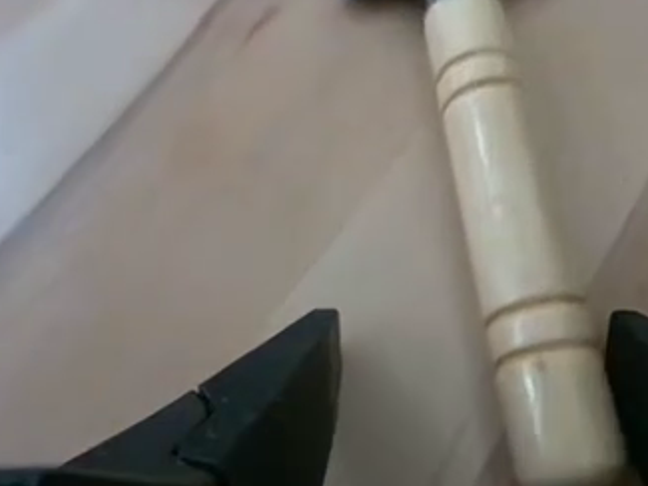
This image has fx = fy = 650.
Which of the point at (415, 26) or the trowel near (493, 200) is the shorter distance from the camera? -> The trowel near (493, 200) is closer.
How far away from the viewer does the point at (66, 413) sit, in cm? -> Looks like 12.6 cm.
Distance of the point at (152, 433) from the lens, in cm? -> The camera is 6.8 cm from the point at (152, 433).
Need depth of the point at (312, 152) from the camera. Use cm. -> About 14.0 cm.
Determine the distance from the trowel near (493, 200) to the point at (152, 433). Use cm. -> Around 7.2 cm, point to point.
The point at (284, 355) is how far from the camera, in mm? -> Depth: 87 mm.
